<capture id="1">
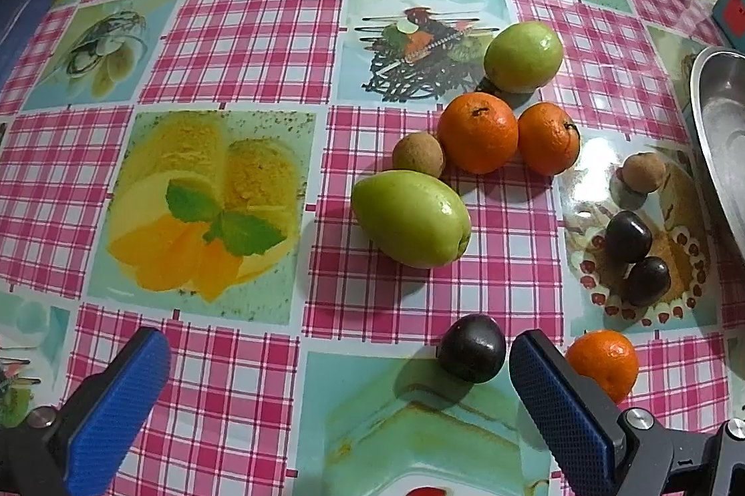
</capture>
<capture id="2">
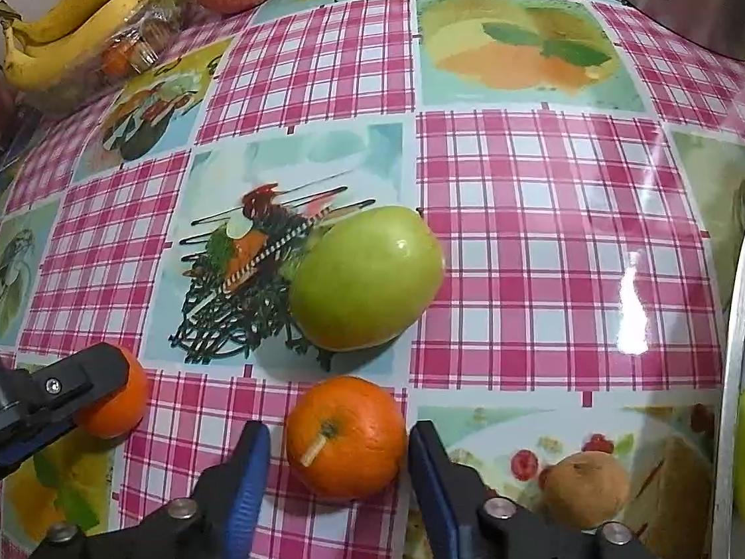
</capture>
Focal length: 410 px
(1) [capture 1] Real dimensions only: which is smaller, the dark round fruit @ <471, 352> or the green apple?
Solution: The dark round fruit.
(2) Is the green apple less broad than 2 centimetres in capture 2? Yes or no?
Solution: No.
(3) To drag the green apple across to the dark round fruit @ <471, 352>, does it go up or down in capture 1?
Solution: Down.
